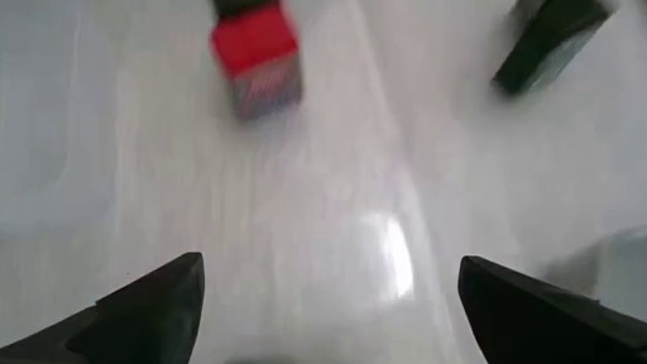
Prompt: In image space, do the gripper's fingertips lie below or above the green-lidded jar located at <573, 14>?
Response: below

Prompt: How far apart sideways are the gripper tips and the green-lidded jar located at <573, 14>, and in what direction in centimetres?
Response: 20.3 cm to the right

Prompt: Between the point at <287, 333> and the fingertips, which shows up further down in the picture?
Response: the point at <287, 333>

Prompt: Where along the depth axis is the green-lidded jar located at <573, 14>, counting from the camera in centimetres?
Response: 31.7 cm

